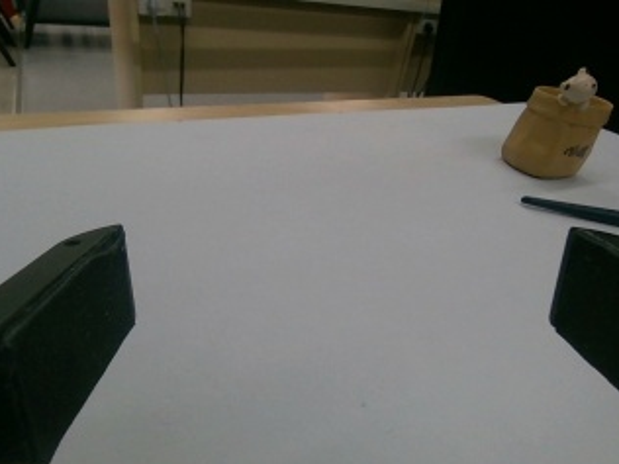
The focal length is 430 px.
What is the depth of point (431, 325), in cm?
23.6
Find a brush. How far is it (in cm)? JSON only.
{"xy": [618, 218], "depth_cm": 36.3}
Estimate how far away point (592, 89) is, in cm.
38.1
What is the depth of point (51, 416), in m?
0.06
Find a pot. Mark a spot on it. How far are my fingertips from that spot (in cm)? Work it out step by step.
Where the fingertips would meet: at (335, 242), depth ≈ 11.2 cm
Pot: at (559, 130), depth ≈ 40.7 cm
Forward = object depth - fingertip depth = 40.7 - 11.2 = 29.5 cm
Right of the fingertips ≈ 24.2 cm
Down from the fingertips ≈ -10.3 cm
Distance = √(forward² + right² + down²) = √(29.5² + 24.2² + (-10.3)²) = 39.5 cm
